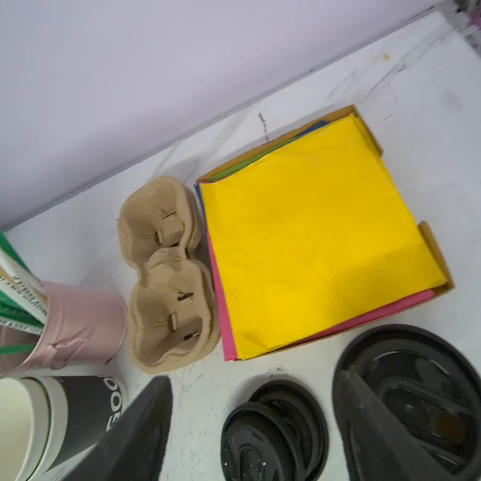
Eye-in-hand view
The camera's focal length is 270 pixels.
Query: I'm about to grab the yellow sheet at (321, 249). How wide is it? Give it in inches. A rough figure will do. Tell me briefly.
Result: I'd put it at 8 inches.
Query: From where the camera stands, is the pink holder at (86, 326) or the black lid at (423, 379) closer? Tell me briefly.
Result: The black lid sits closer.
